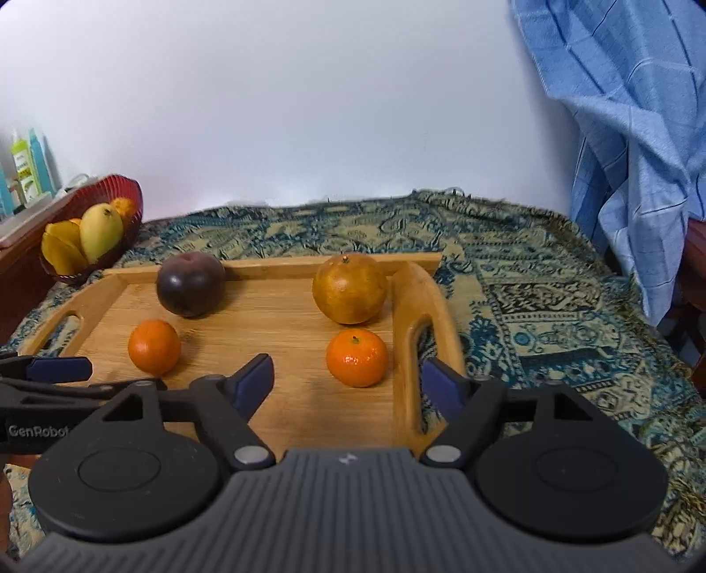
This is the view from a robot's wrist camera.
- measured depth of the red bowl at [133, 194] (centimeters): 45
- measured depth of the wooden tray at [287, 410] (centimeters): 19
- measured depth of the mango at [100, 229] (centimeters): 36
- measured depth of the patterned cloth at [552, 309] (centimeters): 24
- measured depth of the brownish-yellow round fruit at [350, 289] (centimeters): 22
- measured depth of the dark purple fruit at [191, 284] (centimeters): 25
